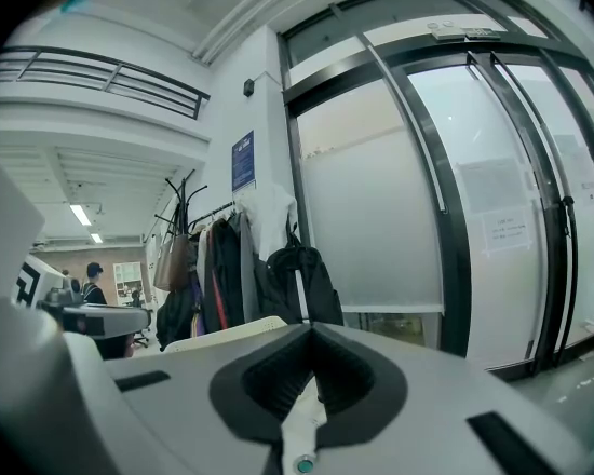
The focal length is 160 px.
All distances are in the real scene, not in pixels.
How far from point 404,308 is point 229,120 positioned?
2.226 metres

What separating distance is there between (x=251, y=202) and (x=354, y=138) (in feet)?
2.890

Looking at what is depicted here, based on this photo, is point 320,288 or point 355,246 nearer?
point 320,288

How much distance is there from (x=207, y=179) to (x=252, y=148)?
2.430ft

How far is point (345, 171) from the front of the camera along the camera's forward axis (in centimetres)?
111.6

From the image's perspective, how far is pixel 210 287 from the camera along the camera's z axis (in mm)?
796

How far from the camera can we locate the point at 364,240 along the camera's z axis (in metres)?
1.031

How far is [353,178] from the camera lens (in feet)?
3.534

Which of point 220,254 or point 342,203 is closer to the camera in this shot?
point 220,254

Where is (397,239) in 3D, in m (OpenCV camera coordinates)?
(0.623, 0.005, 0.900)

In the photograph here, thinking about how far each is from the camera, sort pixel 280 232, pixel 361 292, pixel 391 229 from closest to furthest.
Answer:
pixel 280 232 < pixel 391 229 < pixel 361 292

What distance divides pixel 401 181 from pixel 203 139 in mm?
2105

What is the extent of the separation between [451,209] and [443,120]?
1.984 ft

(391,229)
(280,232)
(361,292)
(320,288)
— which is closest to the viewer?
(320,288)

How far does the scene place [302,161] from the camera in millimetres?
1336

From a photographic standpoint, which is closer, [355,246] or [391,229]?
[391,229]

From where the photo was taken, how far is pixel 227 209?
3.642 ft

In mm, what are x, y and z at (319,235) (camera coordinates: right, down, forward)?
(170, -13, 1245)

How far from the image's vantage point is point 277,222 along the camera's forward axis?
0.803m

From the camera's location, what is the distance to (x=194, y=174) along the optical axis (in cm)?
187.4

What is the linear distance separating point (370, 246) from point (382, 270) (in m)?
0.175

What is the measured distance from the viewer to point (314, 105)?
127.8cm

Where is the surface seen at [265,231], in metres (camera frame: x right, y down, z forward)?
(-0.163, -0.031, 0.834)
